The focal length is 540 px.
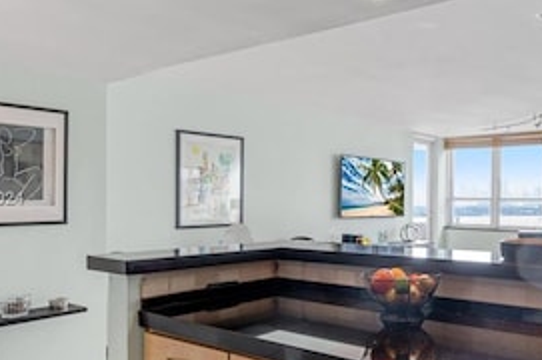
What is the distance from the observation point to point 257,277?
2472mm

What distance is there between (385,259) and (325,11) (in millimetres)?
1168

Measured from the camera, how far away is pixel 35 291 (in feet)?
13.4

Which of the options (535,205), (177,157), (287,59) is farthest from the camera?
(535,205)

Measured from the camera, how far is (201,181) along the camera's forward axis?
16.7ft

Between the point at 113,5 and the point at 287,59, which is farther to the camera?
the point at 287,59

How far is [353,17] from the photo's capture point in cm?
251

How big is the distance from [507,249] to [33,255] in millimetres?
3351

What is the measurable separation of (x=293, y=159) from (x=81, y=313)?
260cm

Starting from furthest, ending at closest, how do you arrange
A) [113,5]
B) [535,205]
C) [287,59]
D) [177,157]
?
[535,205], [177,157], [287,59], [113,5]

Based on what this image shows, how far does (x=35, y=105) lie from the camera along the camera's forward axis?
13.5 feet

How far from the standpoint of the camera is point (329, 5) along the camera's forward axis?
2.39m

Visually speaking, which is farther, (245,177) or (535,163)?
(535,163)

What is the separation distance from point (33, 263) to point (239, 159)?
6.47ft

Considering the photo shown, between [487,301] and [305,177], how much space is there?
4387 millimetres

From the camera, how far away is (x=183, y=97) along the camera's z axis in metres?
5.01

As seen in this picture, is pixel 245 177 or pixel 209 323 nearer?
pixel 209 323

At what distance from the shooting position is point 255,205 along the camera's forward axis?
18.2ft

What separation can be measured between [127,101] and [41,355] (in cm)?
192

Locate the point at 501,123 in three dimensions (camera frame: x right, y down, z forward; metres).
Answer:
(3.00, -0.76, 6.59)

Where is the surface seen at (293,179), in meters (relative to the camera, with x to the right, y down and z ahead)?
(0.29, -0.01, 5.94)

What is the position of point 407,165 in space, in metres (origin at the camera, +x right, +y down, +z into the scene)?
(1.97, -0.22, 7.54)

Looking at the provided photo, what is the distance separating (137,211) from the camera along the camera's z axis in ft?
15.4
